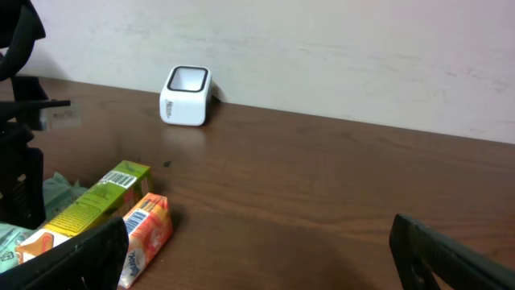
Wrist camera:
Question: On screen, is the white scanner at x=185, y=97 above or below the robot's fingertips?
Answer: above

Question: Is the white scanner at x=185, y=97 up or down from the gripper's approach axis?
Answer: down

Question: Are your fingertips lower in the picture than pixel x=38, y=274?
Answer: no

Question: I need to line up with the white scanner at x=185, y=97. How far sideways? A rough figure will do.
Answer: left: 0.13 m

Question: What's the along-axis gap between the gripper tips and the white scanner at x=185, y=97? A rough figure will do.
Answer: 0.40 m

